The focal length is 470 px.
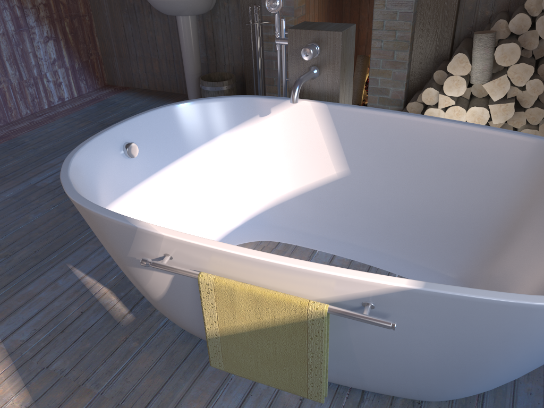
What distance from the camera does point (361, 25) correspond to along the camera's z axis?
4.62 metres

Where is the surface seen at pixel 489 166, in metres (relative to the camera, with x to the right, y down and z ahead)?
(0.86, -0.15, 1.86)

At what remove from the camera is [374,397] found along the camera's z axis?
1573 mm

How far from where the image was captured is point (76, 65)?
451 cm

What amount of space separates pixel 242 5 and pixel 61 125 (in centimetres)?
178

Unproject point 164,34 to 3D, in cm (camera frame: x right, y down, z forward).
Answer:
(-97, -154, 429)

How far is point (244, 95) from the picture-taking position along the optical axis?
7.53 feet

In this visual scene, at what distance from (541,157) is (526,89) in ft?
3.98

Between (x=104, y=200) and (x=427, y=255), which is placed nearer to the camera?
(x=104, y=200)

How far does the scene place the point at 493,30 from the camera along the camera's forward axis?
2763 mm

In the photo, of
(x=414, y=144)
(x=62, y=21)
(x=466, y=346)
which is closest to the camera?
(x=466, y=346)

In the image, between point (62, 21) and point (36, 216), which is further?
point (62, 21)

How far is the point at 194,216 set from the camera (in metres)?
2.30

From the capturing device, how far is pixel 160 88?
4.61m

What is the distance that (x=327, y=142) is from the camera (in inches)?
86.6

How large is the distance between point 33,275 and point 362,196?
1.58 metres

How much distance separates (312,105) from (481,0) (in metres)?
1.69

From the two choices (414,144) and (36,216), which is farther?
(36,216)

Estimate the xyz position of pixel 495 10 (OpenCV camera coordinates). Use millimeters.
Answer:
(1443, -1251, 3044)

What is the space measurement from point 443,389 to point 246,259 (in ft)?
2.31

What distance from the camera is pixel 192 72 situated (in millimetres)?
4044

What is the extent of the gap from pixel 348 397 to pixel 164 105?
149 cm

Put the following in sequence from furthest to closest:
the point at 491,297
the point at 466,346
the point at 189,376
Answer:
the point at 189,376 > the point at 466,346 > the point at 491,297
